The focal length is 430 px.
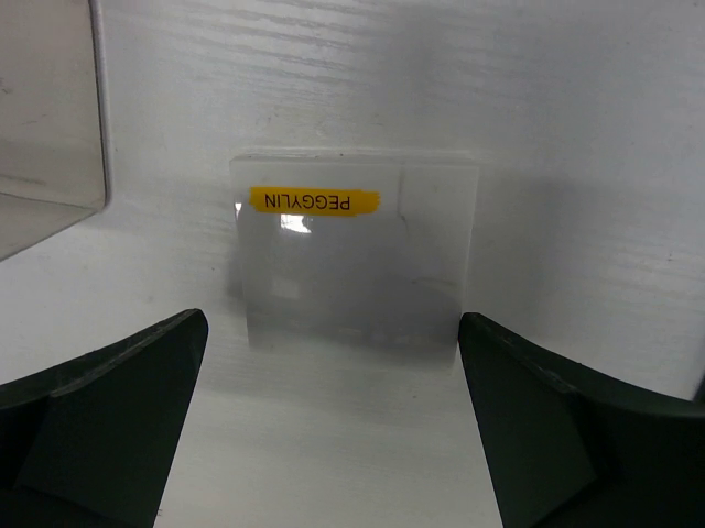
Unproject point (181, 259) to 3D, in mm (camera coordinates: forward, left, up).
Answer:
(159, 62, 4)

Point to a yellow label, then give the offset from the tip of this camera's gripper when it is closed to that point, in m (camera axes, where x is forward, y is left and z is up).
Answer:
(315, 201), offset (-0.010, 0.005, 0.039)

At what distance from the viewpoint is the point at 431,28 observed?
12.0 centimetres

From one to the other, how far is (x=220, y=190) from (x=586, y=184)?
11.9 centimetres

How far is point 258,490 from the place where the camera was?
8.17 inches

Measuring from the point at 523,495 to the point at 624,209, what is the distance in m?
0.094

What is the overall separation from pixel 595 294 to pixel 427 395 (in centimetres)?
7.3

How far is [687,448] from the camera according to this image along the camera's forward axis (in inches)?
2.00

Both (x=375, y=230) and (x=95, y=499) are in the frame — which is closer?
(x=95, y=499)

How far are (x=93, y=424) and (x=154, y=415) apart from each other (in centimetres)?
2.8

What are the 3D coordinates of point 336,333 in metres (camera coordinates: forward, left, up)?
(0.163, 0.004, -0.024)

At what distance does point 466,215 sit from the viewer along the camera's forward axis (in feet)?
0.455

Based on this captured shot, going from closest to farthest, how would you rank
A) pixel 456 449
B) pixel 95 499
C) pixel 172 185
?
pixel 95 499
pixel 172 185
pixel 456 449

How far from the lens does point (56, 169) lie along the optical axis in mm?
148

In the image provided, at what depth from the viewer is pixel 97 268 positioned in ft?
0.541

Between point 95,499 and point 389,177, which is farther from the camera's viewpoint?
point 389,177

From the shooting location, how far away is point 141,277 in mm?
164

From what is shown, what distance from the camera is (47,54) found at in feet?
0.436
